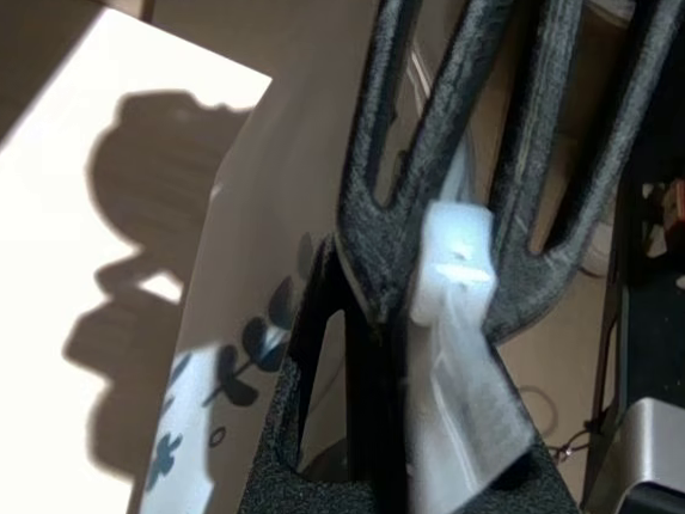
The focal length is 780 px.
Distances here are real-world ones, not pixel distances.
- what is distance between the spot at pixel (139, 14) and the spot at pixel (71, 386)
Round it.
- 19cm
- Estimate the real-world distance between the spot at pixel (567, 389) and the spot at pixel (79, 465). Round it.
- 36cm
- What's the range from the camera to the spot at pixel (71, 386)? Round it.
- 25cm
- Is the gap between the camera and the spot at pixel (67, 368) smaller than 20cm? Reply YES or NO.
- NO
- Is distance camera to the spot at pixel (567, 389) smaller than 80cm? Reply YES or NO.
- YES
